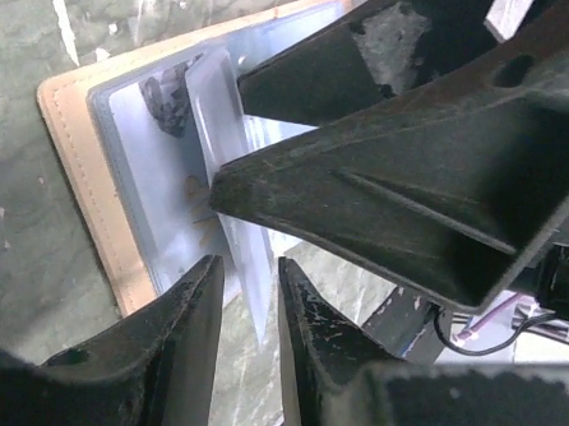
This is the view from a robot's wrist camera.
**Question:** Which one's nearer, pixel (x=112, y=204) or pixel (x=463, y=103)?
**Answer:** pixel (x=463, y=103)

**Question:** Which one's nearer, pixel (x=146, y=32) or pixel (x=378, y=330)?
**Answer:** pixel (x=378, y=330)

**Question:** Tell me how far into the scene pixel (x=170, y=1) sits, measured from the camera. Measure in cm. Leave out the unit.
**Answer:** 15.8

